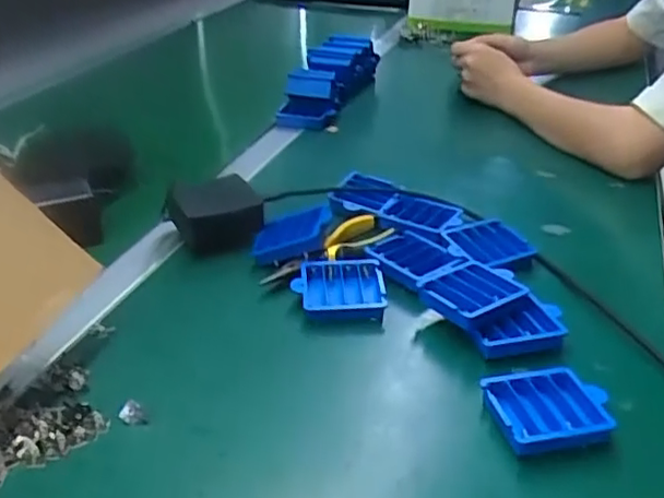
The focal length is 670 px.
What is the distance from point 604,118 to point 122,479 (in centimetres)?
66.6

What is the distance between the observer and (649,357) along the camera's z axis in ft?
1.67

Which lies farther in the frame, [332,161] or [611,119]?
[332,161]

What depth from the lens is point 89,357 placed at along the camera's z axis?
1.701 ft

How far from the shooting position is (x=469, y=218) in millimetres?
688

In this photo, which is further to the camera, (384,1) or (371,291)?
(384,1)

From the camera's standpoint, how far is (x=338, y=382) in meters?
0.51

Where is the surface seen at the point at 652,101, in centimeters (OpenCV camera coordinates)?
(35.0, -16.2, 73.0)

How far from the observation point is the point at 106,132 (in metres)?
1.71

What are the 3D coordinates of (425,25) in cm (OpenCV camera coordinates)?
(20.0, -47.8, 143.3)

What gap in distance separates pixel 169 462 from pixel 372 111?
2.283 feet

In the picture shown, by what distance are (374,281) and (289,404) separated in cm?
15.9

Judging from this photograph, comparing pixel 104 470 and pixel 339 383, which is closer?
pixel 104 470

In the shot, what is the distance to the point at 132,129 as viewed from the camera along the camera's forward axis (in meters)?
1.70

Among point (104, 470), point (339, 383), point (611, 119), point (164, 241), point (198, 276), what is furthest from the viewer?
point (611, 119)

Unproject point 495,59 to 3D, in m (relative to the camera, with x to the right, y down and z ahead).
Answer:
(0.236, -0.274, 0.967)

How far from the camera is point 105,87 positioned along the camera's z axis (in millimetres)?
1672

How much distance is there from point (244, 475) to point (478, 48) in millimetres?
751

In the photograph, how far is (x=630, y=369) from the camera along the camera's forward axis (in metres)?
0.50

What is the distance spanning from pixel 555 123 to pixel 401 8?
102.8 centimetres

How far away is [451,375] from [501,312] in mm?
65

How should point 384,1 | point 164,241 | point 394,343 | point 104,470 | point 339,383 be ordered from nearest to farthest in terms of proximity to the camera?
point 104,470, point 339,383, point 394,343, point 164,241, point 384,1

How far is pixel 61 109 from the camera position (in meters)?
1.67
